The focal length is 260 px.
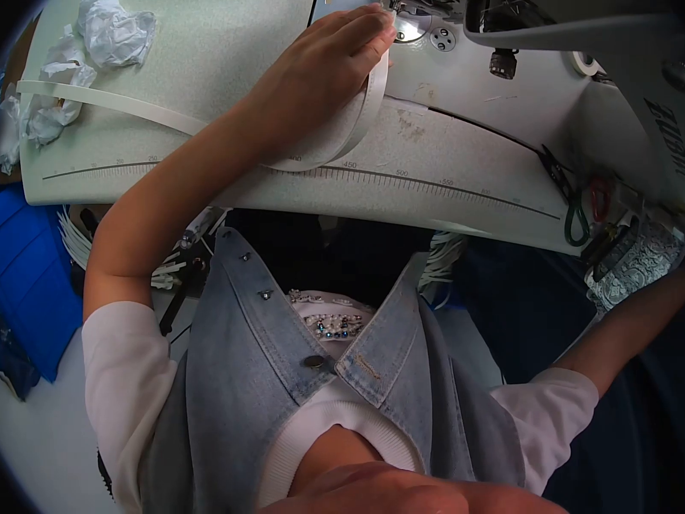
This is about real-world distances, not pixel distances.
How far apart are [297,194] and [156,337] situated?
0.601 ft

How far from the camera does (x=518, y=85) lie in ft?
0.587

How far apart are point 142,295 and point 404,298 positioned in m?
0.280

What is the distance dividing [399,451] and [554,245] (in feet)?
1.152

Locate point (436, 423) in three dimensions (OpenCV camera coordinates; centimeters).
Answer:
(7.6, 13.7, 17.5)

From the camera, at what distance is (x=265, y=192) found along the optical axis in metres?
0.237

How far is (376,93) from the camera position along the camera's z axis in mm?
165

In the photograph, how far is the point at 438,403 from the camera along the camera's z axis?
0.623 ft

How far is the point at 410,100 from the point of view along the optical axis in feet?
0.642

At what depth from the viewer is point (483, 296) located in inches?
34.52

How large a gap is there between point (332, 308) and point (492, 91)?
0.928 feet

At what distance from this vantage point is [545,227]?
28.0 centimetres

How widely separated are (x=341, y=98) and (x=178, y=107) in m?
0.156

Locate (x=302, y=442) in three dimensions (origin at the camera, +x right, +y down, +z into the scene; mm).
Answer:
(-32, 142, 164)

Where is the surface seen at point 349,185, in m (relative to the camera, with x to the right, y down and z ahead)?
(0.006, -0.066, 0.239)

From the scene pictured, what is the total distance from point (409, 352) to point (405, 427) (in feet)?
0.227

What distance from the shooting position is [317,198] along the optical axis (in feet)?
0.800

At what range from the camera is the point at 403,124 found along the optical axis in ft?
0.682
